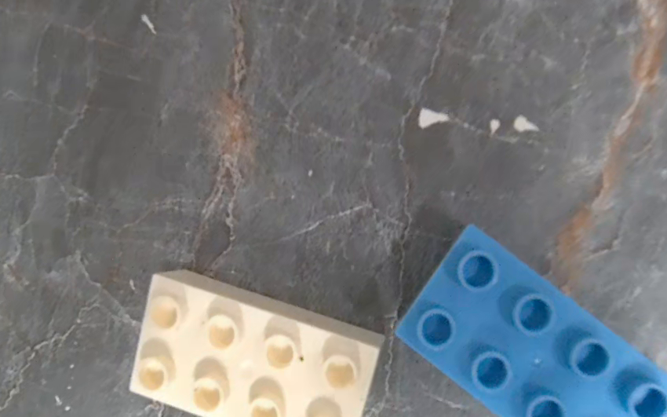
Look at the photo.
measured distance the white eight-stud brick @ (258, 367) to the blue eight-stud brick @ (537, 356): 0.070 m
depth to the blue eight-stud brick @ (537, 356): 0.121 m
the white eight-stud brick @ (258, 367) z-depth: 0.135 m
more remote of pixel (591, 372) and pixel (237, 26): pixel (237, 26)
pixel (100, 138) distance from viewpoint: 0.167 m
